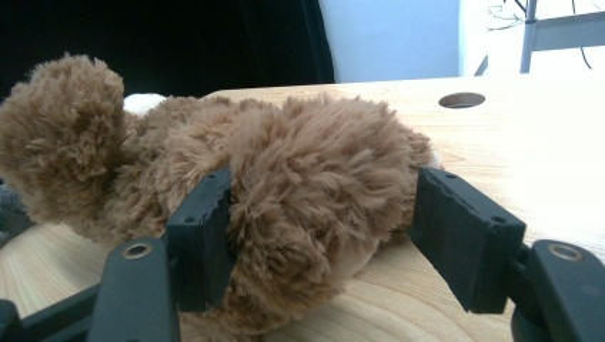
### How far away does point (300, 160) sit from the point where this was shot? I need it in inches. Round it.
approx. 4 inches

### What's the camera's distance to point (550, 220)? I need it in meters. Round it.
approx. 0.19 meters

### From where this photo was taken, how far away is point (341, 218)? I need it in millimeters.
approx. 94 millimeters

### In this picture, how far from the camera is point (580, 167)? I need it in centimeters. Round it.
approx. 22 centimeters

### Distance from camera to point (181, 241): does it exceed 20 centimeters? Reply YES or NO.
NO

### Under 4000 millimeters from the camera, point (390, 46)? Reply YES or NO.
YES

